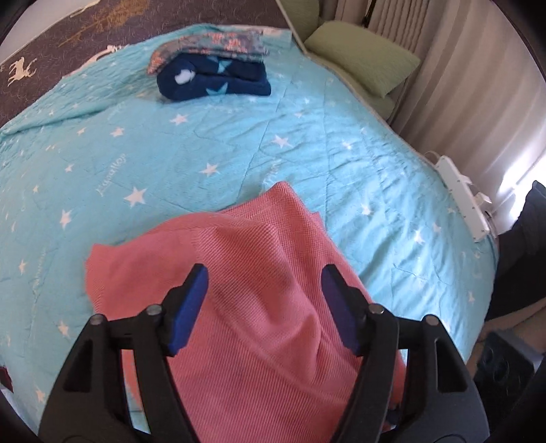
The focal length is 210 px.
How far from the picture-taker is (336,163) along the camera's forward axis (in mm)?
249

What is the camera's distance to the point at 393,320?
64mm

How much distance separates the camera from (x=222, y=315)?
127 mm

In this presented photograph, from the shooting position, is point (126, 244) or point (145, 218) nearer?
point (126, 244)

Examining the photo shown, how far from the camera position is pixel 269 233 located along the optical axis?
0.149 meters

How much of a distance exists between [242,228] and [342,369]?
134 mm

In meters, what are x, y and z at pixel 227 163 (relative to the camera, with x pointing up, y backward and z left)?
(0.061, -0.224, 0.042)

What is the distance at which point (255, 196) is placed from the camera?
20.2cm

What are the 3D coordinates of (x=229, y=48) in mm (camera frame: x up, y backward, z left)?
(253, -233, 53)

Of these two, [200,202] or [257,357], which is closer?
[257,357]

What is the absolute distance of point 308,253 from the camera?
167mm

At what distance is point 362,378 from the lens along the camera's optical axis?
4.3 cm

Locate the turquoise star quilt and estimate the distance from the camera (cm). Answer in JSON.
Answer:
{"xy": [239, 153], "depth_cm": 23.2}

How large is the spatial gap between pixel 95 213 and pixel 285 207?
213 mm

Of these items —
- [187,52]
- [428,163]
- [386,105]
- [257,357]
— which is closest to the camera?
[257,357]

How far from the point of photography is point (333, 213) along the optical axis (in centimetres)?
20.1

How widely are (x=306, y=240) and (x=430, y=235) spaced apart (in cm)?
21.6

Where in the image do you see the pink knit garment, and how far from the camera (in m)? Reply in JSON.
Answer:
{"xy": [245, 307], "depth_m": 0.131}

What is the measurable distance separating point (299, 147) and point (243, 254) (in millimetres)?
167
